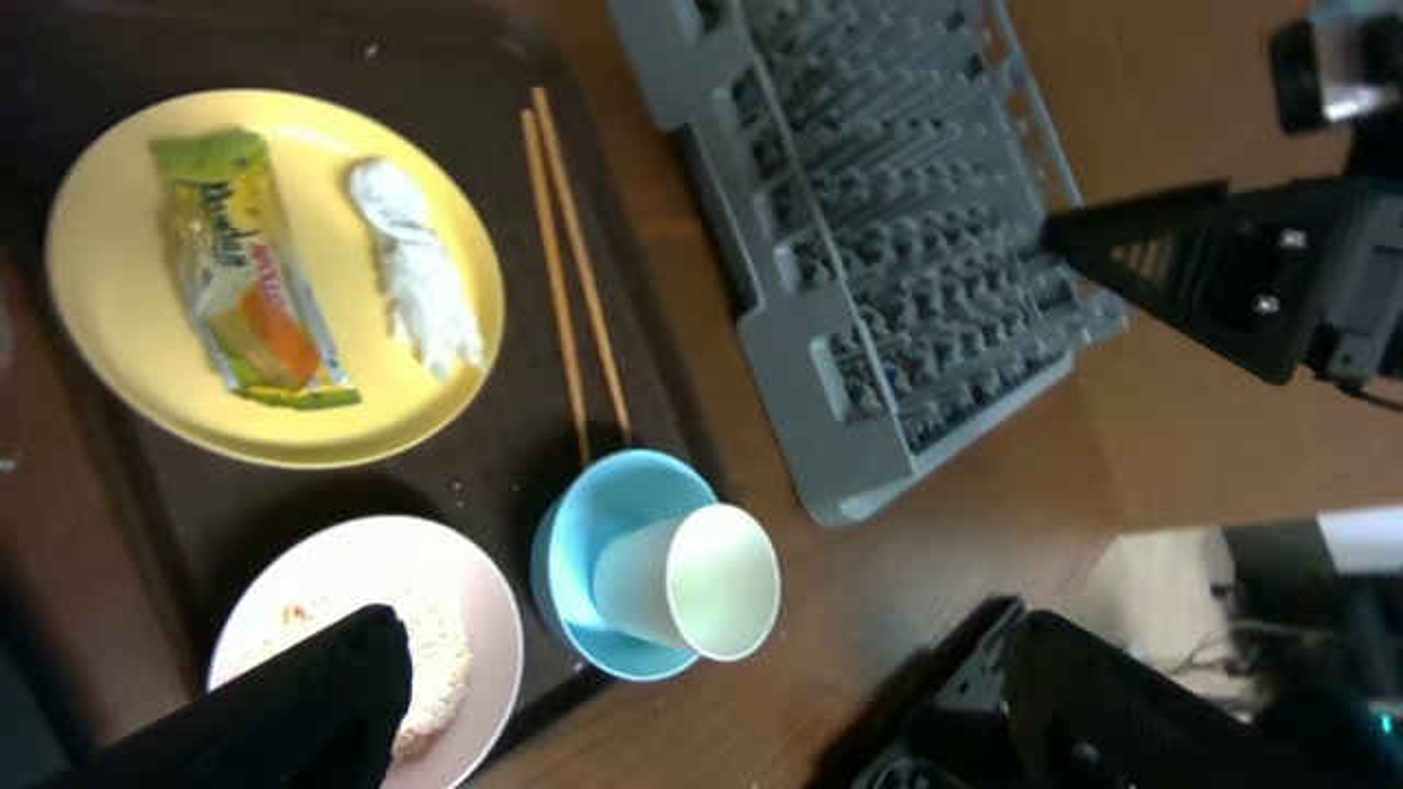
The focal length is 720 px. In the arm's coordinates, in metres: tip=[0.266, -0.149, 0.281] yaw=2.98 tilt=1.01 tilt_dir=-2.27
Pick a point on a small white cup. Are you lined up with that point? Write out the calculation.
Small white cup: pixel (691, 579)
Where the gripper would land if it went straight down: (279, 653)
Error right in the picture: about 0.172 m
Error up in the picture: about 0.040 m
Picture right, in the arm's axes = (cos(yaw), sin(yaw)) = (cos(2.98), sin(2.98)) = (-0.987, 0.161)
Picture up, in the arm's axes = (-sin(yaw), cos(yaw)) = (-0.161, -0.987)
Move = error right * picture right + error up * picture up = 0.172 * (-0.987, 0.161) + 0.040 * (-0.161, -0.987) = (-0.176, -0.012) m
Target = tip + move = (0.266, -0.149) + (-0.176, -0.012) = (0.090, -0.161) m
Distance to move = sqrt((-0.176)^2 + (-0.012)^2) = 0.176 m
Lined up (within 0.02 m)? 0.176 >= 0.02, so no
